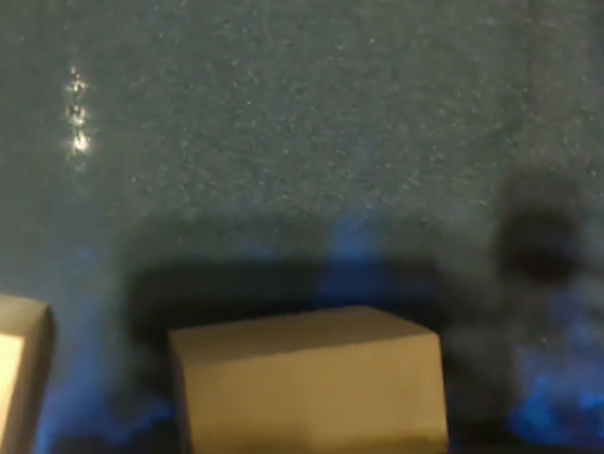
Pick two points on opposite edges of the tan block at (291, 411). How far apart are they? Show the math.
Real span ≈ 6.0 cm
Edge pixels: (187, 425), (442, 391)
Apparent span = √((442 − 187)² + (425 − 391)²) = 257 px
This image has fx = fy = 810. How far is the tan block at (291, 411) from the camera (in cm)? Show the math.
Distance = focal length × real span ÷ apparent span = 810 × 6.0 ÷ 257 = 18.9 cm
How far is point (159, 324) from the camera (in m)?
0.240
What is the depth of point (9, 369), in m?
0.176
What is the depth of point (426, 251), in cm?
24.6
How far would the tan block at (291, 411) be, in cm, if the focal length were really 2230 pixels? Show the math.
Distance = focal length × real span ÷ apparent span = 2230 × 6.0 ÷ 257 = 52.1 cm
